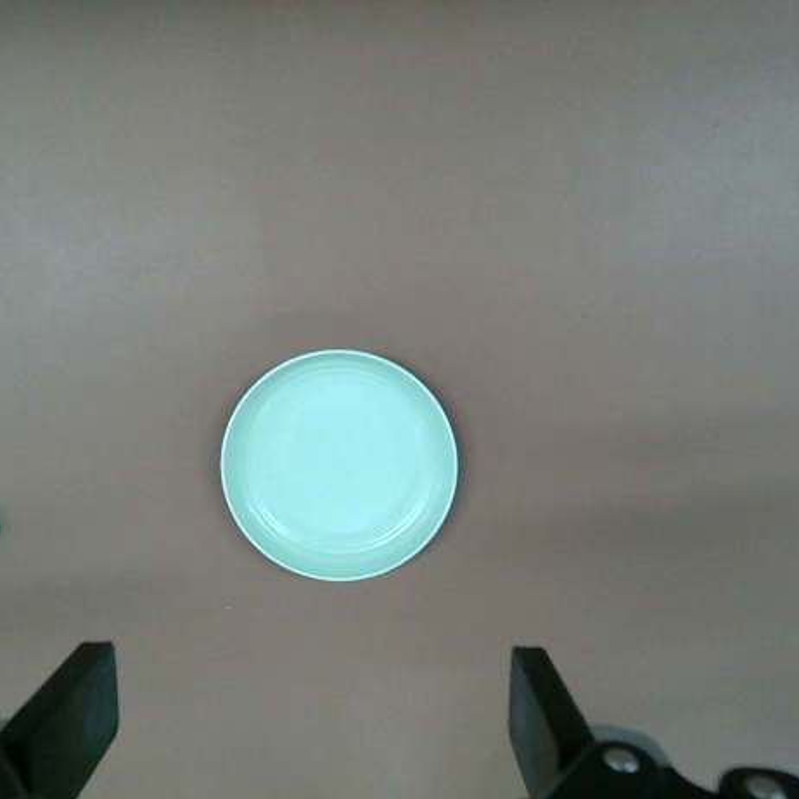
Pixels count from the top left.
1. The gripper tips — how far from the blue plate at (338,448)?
Approximately 0.417 m
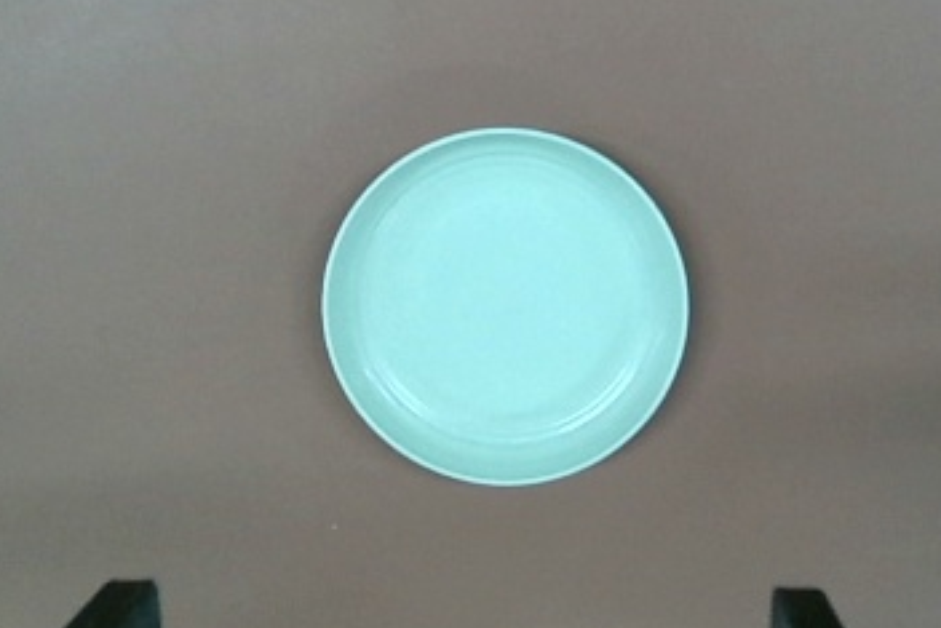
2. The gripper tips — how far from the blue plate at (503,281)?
Approximately 0.417 m
